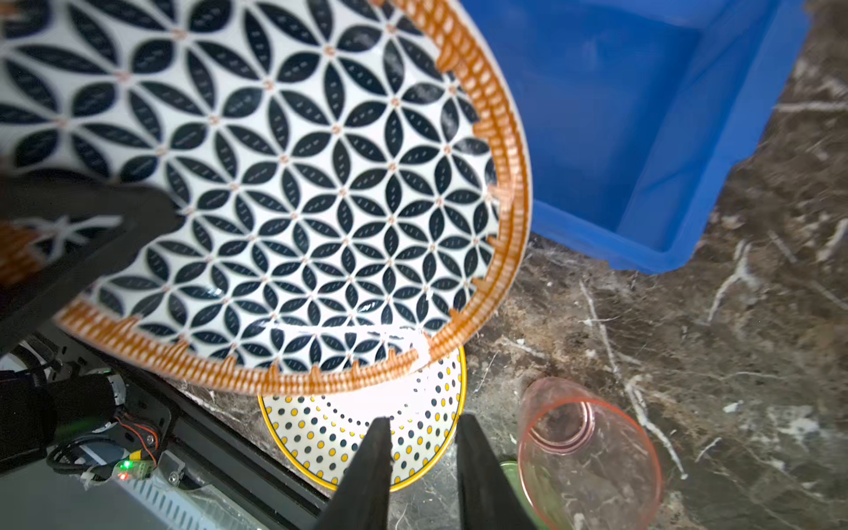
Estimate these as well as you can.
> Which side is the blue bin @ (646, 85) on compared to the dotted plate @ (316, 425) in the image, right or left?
right
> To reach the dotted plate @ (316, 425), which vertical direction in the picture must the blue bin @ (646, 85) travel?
down
